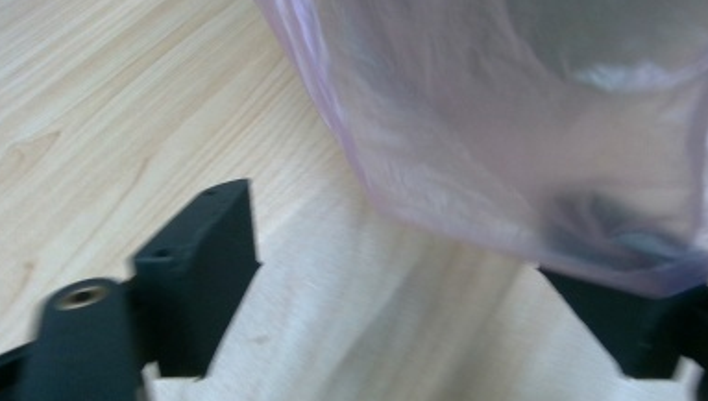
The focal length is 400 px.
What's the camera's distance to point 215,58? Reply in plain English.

That's 8.8 inches.

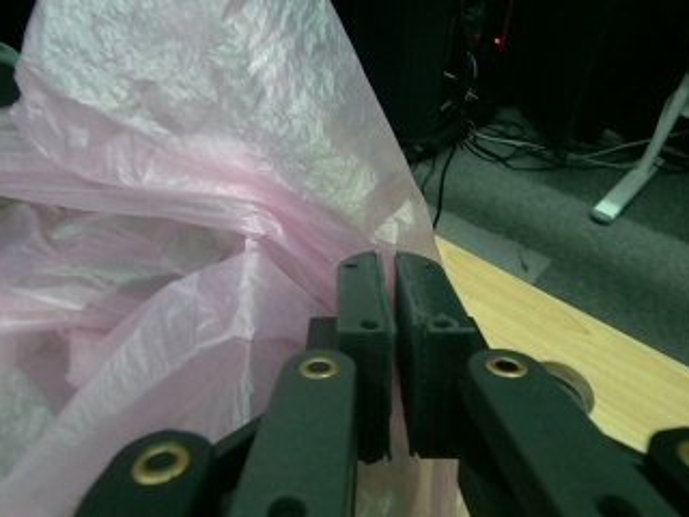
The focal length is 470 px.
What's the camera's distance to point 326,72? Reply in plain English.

That's 6.1 inches.

